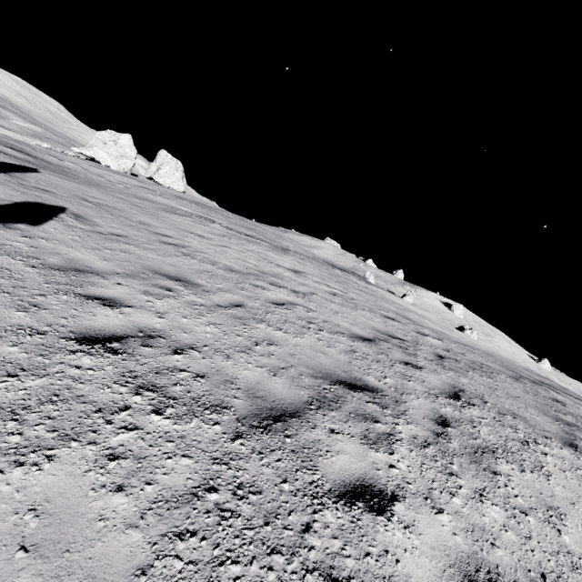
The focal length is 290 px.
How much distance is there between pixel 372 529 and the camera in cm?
239

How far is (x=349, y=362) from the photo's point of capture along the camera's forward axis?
5.35 m

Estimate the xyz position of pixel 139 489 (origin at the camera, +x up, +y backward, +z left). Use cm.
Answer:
(-140, -205, 107)

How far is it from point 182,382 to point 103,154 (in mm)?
47994

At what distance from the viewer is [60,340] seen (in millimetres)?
3145

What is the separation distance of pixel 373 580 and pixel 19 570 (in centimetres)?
212

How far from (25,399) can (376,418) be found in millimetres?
3744

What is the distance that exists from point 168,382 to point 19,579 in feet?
5.80

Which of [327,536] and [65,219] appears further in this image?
[65,219]

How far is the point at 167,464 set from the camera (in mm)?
2295

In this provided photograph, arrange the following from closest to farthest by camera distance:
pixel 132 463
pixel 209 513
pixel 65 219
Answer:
pixel 209 513 < pixel 132 463 < pixel 65 219

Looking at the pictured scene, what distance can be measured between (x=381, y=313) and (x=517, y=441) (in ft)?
20.9

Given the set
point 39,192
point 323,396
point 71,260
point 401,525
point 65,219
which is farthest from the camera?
point 39,192

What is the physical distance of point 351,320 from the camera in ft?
26.9

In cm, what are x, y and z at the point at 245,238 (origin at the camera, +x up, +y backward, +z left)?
(278, -1549, 244)

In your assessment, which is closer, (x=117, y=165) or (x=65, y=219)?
(x=65, y=219)

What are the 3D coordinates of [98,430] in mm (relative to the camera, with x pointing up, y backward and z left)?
(-1125, -2346, 1550)

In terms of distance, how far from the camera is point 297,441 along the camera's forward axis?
9.91 feet

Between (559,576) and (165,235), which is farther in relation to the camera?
(165,235)

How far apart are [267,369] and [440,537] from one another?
2.51 m

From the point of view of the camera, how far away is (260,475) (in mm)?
2504

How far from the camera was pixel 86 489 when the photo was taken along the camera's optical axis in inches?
76.0

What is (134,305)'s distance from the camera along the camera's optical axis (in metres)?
4.45
